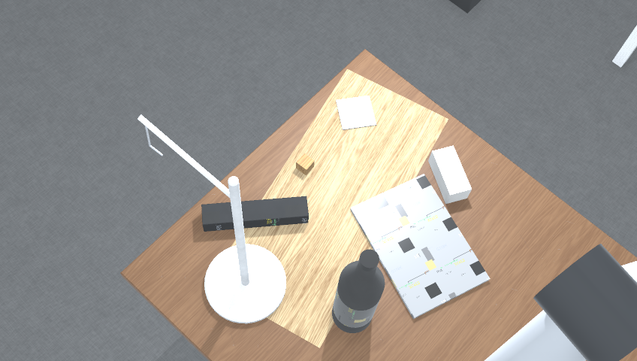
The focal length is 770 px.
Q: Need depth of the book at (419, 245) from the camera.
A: 1.50 metres
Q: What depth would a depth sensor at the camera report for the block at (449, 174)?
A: 1.53 metres
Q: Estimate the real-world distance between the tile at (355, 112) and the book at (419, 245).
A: 0.32 metres
